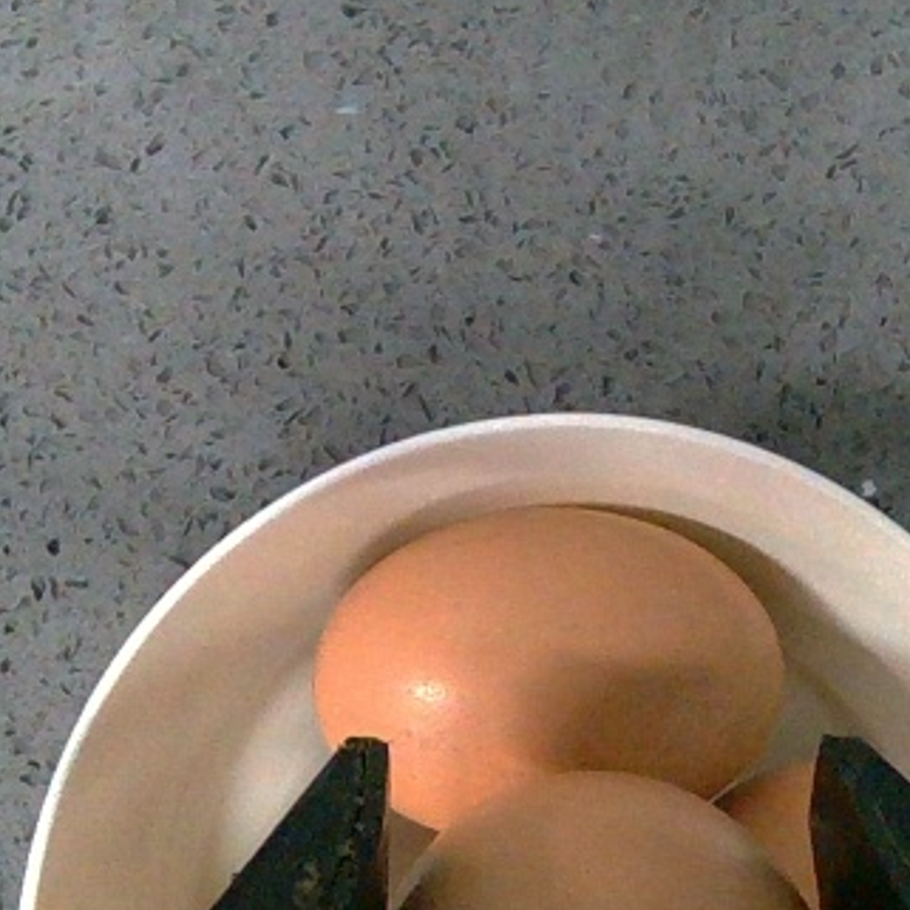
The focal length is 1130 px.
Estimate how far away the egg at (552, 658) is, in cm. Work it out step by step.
True size ≈ 5.5 cm
Endpoints: (316, 686), (775, 633)
Size in the image = √((775 - 316)² + (686 - 633)²) = 462 px
Depth = focal length × true size / size in the image = 1130 × 5.5 / 462 = 13.5 cm
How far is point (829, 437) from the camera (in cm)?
17.0
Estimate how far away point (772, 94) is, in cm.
17.8
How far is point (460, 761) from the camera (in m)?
0.126
